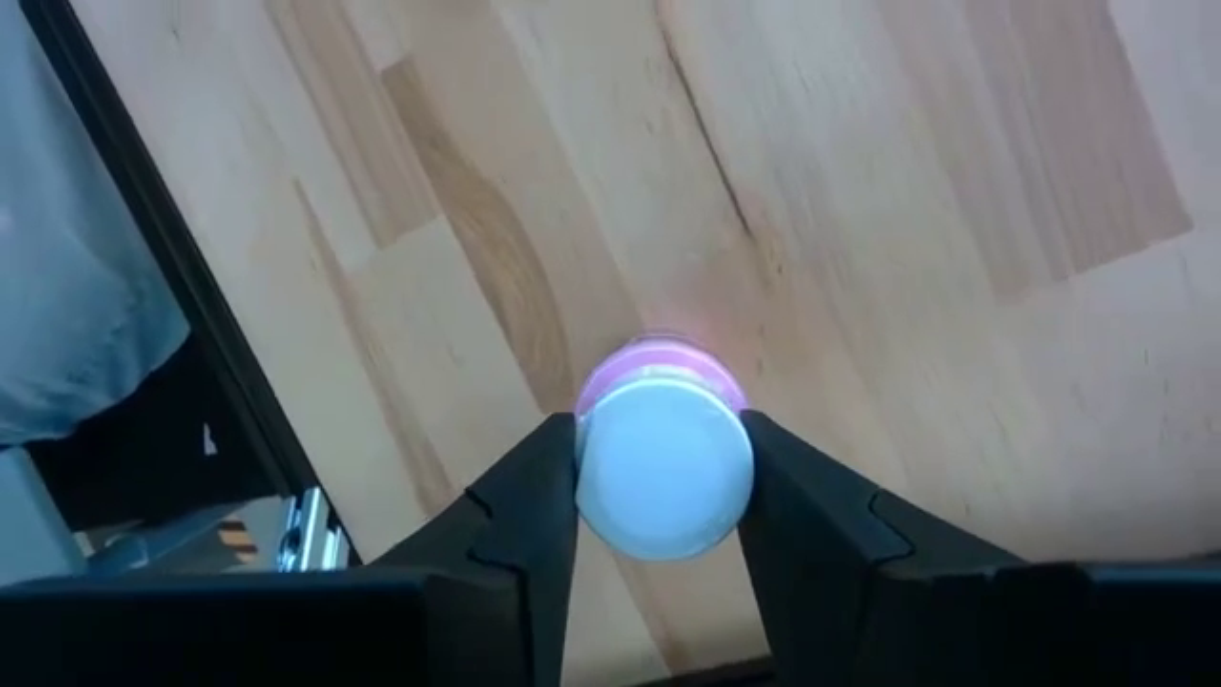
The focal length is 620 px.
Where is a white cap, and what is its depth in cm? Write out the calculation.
Pixel: (662, 445)
Edges: (664, 378), (664, 558)
Apparent size = 558 − 378 = 180 px
True size ≈ 2.6 cm
Depth = focal length × true size / apparent size = 620 × 2.6 / 180 = 9.0 cm
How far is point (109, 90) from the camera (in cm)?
21.8
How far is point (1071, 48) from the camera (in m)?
0.14
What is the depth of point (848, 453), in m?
0.18
